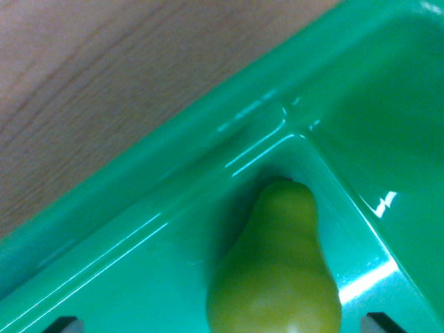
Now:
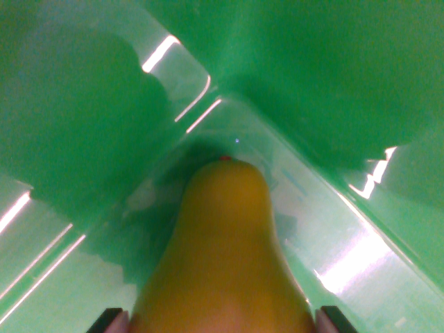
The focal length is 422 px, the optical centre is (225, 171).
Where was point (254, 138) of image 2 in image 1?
[307, 164]
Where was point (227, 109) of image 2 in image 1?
[291, 141]
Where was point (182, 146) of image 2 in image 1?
[255, 162]
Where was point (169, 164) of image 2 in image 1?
[243, 173]
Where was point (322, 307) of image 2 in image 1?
on the gripper
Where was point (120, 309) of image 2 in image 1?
on the gripper
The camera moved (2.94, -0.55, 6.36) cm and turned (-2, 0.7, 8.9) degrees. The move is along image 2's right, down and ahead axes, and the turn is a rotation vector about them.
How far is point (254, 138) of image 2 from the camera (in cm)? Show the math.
Match in image 1: (307, 164)
Lens distortion: small
With the camera's turn undone = (307, 164) rotated by (2, -0.7, -8.9) degrees = (299, 137)
Shift in x = 299 - 254 = 45 px
Pixels from centre = 299 - 225 = 74 px
Depth = (focal length * move right - pixels from centre * move ahead) / shift = (422 * 2.94 - 74 * 6.36) / 45 = (1240.68 - 470.64) / 45 = 770.04 / 45 = 17.1 cm
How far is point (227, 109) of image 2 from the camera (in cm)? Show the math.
Match in image 1: (291, 141)
Lens distortion: small
With the camera's turn undone = (291, 141) rotated by (2, -0.7, -8.9) degrees = (279, 117)
Shift in x = 279 - 227 = 52 px
Pixels from centre = 279 - 225 = 54 px
Depth = (focal length * move right - pixels from centre * move ahead) / shift = (422 * 2.94 - 54 * 6.36) / 52 = (1240.68 - 343.44) / 52 = 897.24 / 52 = 17.3 cm
